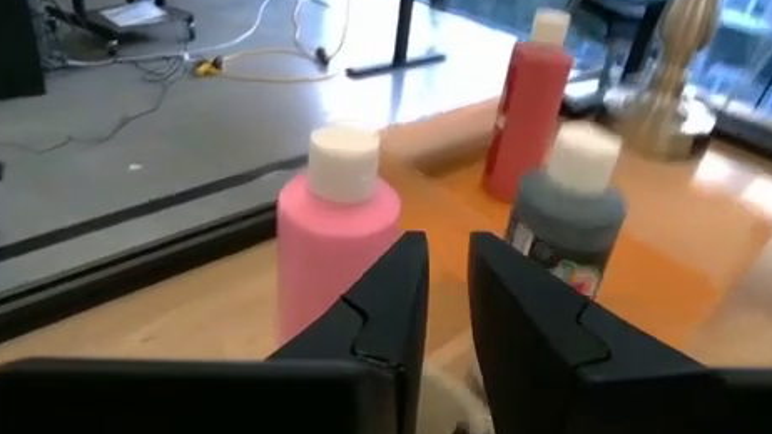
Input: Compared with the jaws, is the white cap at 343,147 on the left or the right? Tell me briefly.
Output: Left!
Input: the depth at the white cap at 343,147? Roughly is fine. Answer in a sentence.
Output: It's 200mm away.
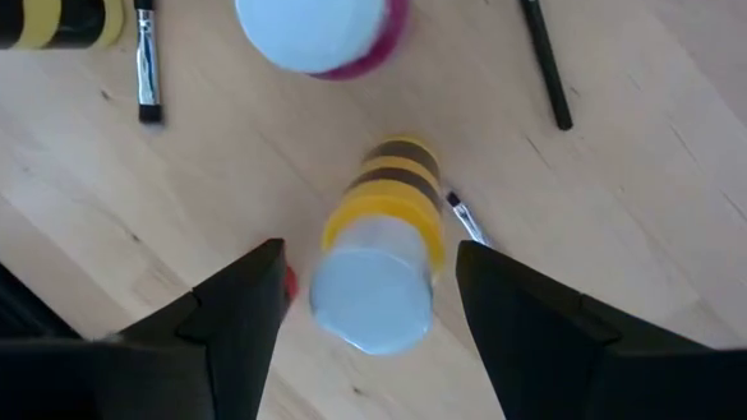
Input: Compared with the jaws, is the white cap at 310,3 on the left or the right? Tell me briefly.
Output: Left!
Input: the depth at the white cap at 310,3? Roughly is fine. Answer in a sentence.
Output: It's 71mm away.
